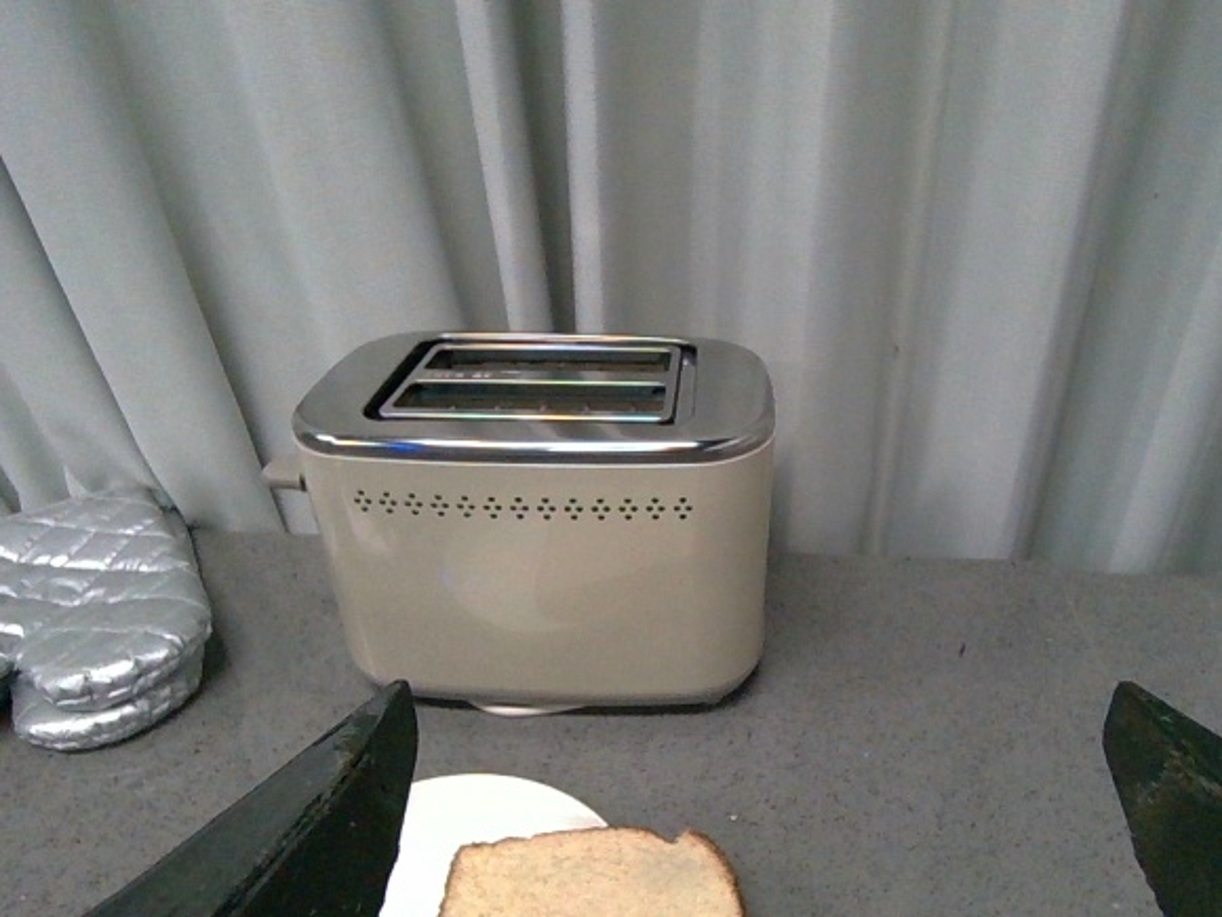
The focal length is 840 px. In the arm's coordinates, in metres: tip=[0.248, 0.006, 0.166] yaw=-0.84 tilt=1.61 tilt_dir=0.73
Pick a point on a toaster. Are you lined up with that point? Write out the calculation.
Toaster: at (540, 504)
Where the gripper would land if lowered straight down: below the image
Gap right in the image ≈ -0.077 m
Gap up in the image ≈ 0.290 m
Image right, in the arm's axes = (cos(yaw), sin(yaw)) = (cos(-0.84), sin(-0.84)) = (0.667, -0.745)
Image up, in the arm's axes = (-sin(yaw), cos(yaw)) = (0.745, 0.667)
Move = gap right * image right + gap up * image up = -0.077 * (0.667, -0.745) + 0.290 * (0.745, 0.667) = (0.165, 0.251) m
Target = tip + move = (0.248, 0.006) + (0.165, 0.251) = (0.413, 0.257) m
Length of the move = sqrt(0.165^2 + 0.251^2) = 0.300 m
Lined up (within 0.02 m)? 0.300 >= 0.02, so no
